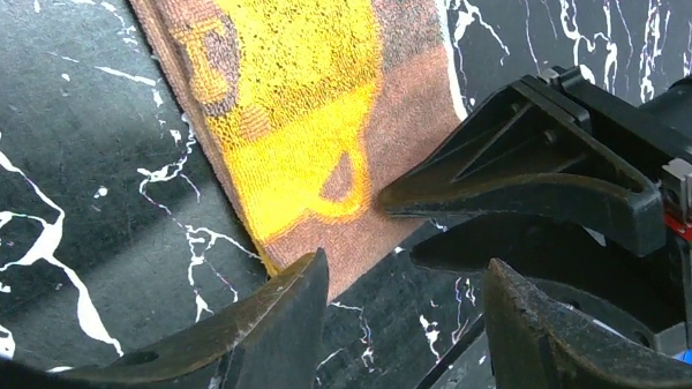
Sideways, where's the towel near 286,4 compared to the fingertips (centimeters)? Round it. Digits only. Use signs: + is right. -5
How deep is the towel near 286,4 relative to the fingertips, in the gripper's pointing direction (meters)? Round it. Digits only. 0.10
